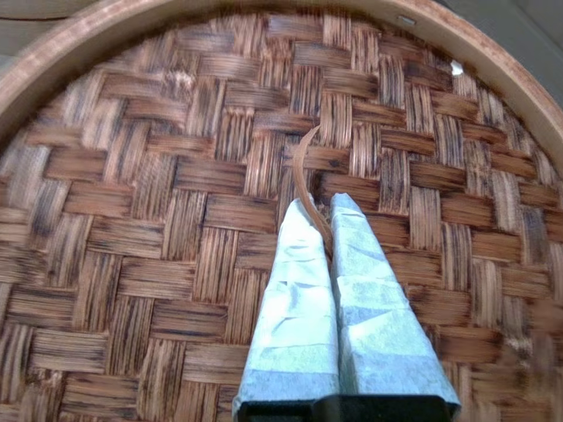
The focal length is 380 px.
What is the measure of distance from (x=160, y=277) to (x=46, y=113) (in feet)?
0.258

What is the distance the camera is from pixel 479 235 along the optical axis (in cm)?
14.6

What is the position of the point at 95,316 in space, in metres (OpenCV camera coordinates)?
(-0.066, 0.037, 0.136)

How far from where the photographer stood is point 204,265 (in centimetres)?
14.1

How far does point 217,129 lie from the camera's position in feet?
0.498

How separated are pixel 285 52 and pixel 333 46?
2.2cm

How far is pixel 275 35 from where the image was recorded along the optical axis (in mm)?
165

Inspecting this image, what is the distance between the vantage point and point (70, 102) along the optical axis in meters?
0.151

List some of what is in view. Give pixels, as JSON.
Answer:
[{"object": "thin brown bamboo loop handle", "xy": [299, 177]}]

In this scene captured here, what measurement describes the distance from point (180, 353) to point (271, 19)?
14.3 centimetres

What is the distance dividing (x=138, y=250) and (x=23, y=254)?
1.62 inches

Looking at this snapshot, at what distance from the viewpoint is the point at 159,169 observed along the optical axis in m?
0.148

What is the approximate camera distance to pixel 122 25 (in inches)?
6.05

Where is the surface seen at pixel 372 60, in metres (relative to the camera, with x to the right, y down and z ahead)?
(0.041, -0.067, 0.167)

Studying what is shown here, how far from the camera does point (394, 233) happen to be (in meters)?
0.142
